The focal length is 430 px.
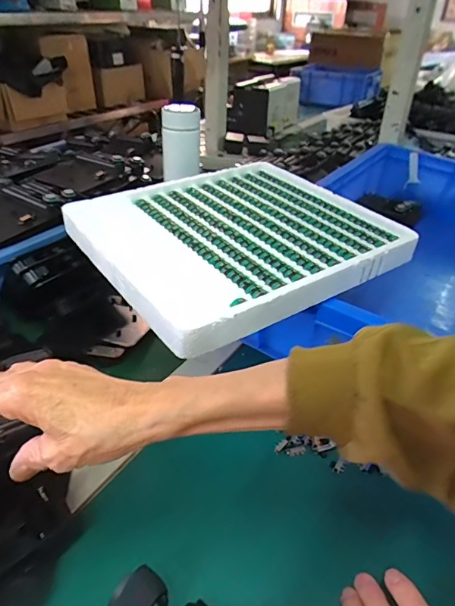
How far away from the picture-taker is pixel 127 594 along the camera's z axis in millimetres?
263

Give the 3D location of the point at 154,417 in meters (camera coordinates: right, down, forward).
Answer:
(-0.042, 0.067, 0.248)

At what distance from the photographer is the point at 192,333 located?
34.1cm

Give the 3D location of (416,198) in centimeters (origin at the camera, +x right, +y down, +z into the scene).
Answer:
(40.7, -22.6, 92.1)

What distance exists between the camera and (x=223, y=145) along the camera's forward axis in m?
1.19

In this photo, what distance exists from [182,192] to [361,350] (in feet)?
1.32

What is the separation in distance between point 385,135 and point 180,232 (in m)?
0.70

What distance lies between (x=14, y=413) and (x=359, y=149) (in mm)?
1136

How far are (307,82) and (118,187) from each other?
5.590 feet

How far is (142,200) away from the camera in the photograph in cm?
55.4

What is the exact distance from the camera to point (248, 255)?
456 mm

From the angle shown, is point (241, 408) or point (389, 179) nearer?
point (241, 408)

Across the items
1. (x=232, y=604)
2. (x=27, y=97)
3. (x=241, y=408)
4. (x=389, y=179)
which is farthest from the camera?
(x=27, y=97)

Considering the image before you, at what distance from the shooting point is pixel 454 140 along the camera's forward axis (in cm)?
125.8

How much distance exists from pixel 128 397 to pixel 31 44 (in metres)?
2.44

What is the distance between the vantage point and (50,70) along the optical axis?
6.820ft

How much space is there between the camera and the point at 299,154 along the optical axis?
41.62 inches

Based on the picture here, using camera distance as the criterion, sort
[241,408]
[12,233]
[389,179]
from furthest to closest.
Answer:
[389,179]
[12,233]
[241,408]

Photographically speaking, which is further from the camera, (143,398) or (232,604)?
(232,604)

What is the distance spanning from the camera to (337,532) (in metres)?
0.37

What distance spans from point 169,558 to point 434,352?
0.27 metres

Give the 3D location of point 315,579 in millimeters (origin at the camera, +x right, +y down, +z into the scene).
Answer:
(75, 235, 363)

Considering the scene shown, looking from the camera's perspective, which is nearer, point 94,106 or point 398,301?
point 398,301
